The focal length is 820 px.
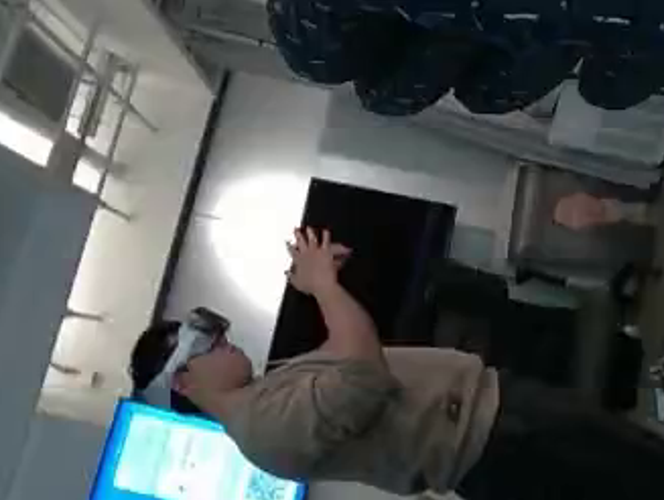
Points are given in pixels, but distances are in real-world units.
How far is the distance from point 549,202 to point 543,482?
257.5 centimetres

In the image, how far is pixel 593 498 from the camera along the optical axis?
1.685 meters

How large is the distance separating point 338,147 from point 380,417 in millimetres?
2826

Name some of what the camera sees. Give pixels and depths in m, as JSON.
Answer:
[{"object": "person", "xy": [346, 407], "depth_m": 1.649}]

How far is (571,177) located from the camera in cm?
410.1

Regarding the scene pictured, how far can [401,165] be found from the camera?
170.75 inches

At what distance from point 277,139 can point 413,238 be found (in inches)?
39.92

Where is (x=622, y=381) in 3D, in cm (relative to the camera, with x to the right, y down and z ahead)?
(87.1, 39.1, 240.9)

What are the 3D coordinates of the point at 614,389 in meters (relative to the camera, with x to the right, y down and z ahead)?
(0.840, 0.413, 2.395)

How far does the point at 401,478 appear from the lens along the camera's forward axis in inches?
69.22

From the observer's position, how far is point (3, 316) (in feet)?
10.708

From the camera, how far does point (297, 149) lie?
442.5cm

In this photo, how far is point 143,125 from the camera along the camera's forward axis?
4.477 m

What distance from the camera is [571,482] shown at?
5.536ft
